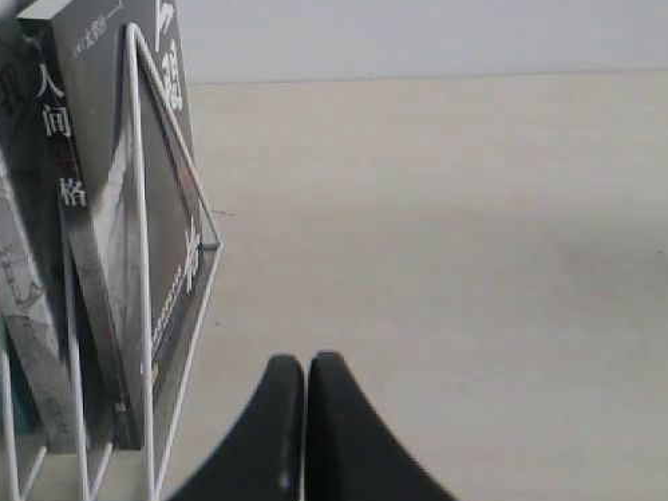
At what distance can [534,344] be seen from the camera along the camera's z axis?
36.7cm

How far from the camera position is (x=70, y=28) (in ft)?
0.765

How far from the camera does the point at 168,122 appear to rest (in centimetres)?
34.2

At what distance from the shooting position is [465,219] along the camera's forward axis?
18.17 inches

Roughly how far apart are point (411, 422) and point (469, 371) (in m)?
0.046

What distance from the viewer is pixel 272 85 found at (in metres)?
0.662

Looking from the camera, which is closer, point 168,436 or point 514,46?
point 168,436

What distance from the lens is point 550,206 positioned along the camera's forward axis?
0.470 metres

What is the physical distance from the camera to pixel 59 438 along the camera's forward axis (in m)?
0.310

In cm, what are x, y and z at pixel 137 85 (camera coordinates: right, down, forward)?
(-8.9, -7.5, 29.3)

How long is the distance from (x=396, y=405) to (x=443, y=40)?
1.372ft

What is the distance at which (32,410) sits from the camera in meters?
0.309

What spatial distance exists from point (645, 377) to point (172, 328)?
24.9cm

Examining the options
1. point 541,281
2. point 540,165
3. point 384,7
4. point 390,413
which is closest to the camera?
point 390,413

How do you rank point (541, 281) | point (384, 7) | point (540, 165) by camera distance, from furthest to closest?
point (384, 7)
point (540, 165)
point (541, 281)

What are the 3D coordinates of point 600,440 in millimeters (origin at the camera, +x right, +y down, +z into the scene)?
(123, 87, 316)

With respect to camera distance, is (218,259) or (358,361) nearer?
(358,361)

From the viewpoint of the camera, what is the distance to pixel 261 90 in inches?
25.64

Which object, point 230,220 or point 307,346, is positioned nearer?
point 307,346

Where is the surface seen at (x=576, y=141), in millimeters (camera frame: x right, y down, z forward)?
(197, -89, 544)

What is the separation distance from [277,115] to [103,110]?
0.347m

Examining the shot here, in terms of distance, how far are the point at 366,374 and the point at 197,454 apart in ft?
0.314

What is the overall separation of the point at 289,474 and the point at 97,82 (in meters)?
0.220
